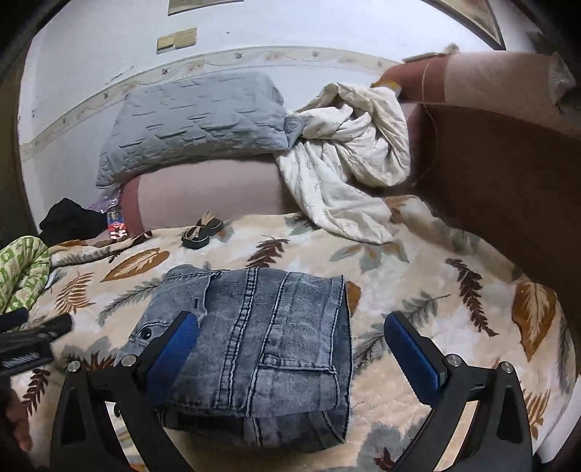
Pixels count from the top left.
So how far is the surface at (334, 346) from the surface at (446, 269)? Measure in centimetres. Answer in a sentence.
Measured point to point, the surface at (334, 346) and the surface at (446, 269) are 26.9 cm apart.
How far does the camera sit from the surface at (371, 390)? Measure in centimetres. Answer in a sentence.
The distance between the lens and the surface at (371, 390) is 17.8 cm.
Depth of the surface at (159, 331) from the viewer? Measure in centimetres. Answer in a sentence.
The estimated depth of the surface at (159, 331) from the camera is 18.7 cm.
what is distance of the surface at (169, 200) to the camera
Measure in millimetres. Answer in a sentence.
From the viewpoint of this photo, the surface at (169, 200) is 539 mm away.
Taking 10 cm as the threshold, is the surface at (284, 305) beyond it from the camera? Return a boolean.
true
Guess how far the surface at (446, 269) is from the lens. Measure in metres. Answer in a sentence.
The depth of the surface at (446, 269) is 0.326 m.
